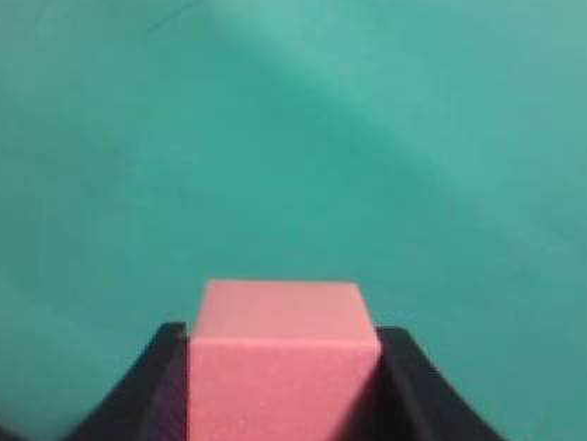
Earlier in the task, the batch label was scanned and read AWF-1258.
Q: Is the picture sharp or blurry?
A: Somewhat blurry
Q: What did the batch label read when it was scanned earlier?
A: The batch label read AWF-1258.
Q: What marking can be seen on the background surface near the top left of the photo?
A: There is a short, thin dark line running diagonally.
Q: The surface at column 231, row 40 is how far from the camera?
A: 10.0 in
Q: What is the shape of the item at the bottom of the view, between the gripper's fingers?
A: A cube-like block
